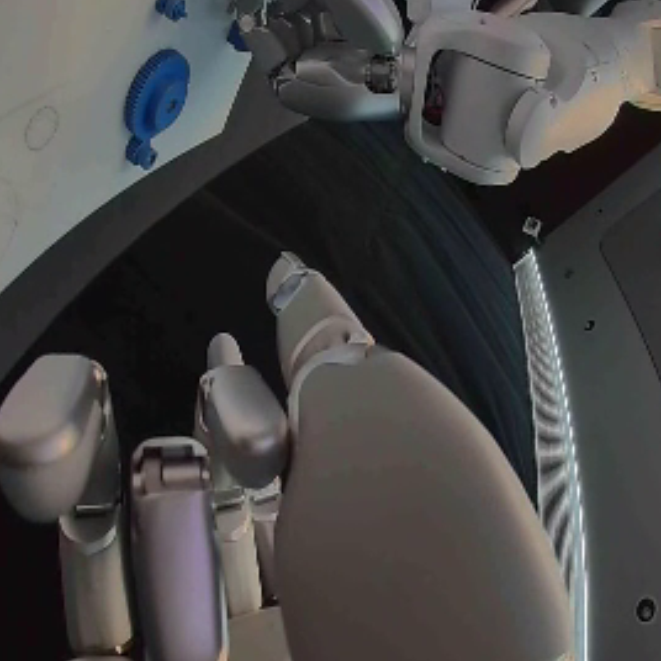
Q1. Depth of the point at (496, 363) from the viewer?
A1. 1.58 m

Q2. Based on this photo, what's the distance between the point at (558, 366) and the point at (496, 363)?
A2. 0.62 m

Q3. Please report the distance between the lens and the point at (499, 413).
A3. 1.38 m

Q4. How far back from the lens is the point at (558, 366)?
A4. 1.81 m

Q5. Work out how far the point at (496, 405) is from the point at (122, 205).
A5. 1.50 m

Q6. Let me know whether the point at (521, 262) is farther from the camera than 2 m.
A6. yes

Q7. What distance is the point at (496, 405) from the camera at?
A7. 1.38 m

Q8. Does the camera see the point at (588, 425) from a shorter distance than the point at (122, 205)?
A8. no

